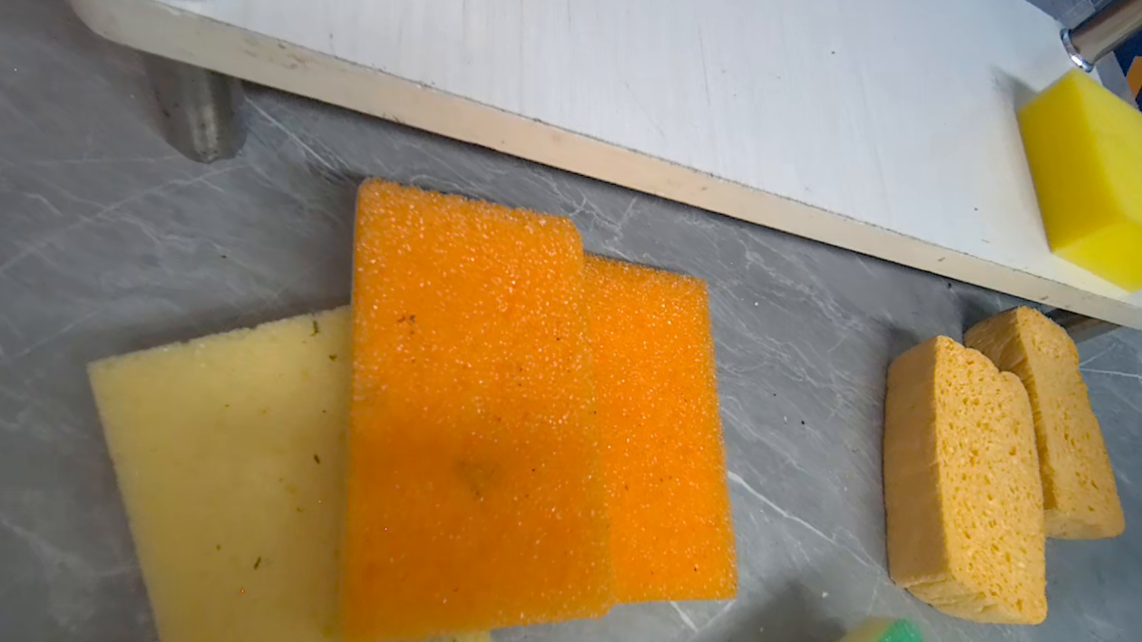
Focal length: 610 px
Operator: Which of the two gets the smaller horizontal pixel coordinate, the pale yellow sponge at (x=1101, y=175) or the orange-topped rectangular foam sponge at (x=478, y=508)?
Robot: the orange-topped rectangular foam sponge
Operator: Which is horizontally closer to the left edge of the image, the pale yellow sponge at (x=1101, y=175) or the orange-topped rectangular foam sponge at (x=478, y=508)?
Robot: the orange-topped rectangular foam sponge
